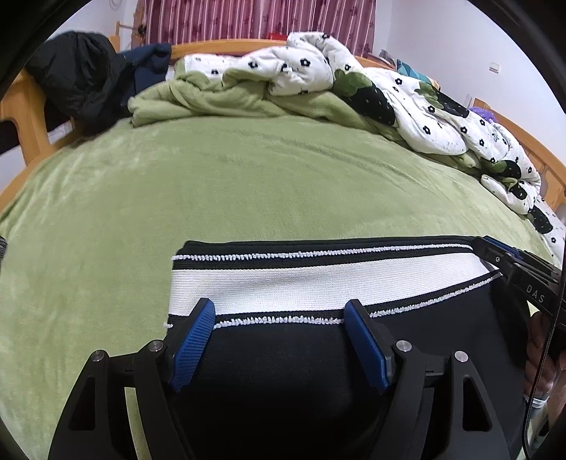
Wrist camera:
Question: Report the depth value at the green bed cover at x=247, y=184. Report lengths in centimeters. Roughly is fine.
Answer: 25 cm.

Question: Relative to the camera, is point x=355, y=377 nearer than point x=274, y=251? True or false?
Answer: True.

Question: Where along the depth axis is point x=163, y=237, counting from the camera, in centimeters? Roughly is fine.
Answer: 18 cm.

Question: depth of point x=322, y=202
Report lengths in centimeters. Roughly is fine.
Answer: 24 cm.

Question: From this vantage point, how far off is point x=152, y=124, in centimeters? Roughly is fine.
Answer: 44 cm.

